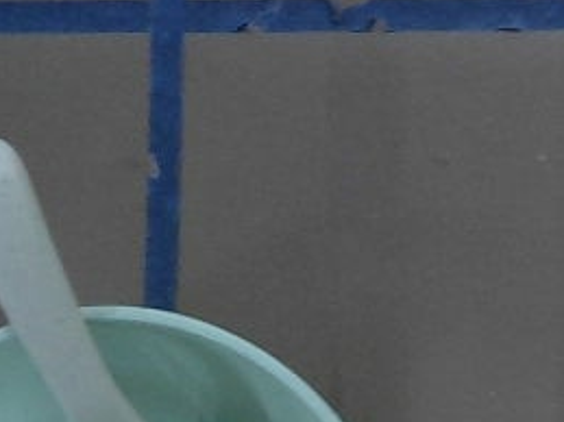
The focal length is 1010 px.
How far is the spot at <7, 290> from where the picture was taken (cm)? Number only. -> 23.0
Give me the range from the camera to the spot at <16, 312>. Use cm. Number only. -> 23.1
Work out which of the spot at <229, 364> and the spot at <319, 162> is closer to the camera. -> spot at <229, 364>
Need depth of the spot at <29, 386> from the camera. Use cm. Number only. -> 25.9
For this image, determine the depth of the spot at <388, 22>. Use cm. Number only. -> 28.7
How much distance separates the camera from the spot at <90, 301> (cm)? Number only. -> 29.3
